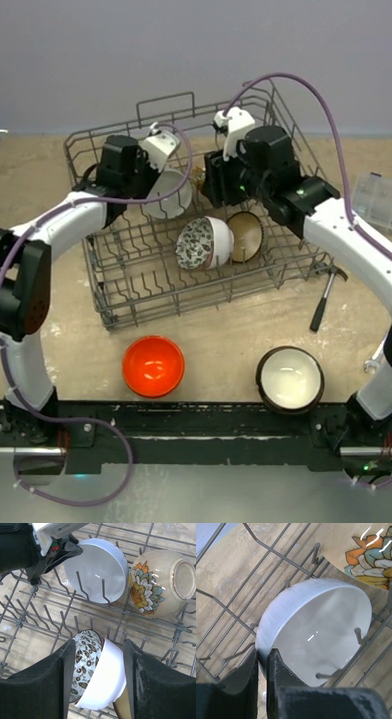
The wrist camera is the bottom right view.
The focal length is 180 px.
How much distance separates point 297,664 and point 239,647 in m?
0.121

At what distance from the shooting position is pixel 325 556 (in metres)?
0.161

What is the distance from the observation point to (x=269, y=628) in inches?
5.12

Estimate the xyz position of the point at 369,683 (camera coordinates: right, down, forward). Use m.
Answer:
(0.095, 0.078, 0.230)

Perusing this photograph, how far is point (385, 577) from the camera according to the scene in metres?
0.142

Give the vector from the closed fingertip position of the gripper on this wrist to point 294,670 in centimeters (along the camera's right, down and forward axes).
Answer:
(2.2, 2.6, 4.2)

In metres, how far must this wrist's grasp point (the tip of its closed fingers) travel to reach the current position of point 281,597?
0.047

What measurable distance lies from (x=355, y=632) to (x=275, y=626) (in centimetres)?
10.1

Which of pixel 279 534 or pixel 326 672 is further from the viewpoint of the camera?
pixel 279 534

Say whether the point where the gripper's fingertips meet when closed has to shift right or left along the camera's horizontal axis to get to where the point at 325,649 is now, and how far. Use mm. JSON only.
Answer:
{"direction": "right", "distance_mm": 57}

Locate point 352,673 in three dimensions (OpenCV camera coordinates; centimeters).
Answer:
(7.5, 6.9, 23.5)

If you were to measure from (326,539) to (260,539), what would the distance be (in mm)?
179

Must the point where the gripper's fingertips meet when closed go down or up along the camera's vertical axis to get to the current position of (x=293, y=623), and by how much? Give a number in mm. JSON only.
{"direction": "up", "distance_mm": 24}

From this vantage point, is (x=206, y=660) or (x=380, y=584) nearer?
(x=380, y=584)

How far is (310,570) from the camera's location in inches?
10.64

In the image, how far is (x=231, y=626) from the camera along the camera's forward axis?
27.9 cm

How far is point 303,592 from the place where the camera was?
5.13 inches

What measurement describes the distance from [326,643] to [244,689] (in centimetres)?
14.6

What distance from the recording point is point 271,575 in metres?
0.281

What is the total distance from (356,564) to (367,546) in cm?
1.5

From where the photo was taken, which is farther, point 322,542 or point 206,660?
point 206,660

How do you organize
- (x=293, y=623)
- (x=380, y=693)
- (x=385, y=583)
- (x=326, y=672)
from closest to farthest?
(x=385, y=583)
(x=293, y=623)
(x=326, y=672)
(x=380, y=693)

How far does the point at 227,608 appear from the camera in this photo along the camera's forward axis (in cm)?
26.9

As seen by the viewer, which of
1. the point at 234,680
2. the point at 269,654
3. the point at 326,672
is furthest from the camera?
the point at 326,672

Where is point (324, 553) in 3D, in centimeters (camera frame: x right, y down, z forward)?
(2.7, -6.0, 16.0)

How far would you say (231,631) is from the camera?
0.919ft

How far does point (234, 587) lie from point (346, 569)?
0.204 metres
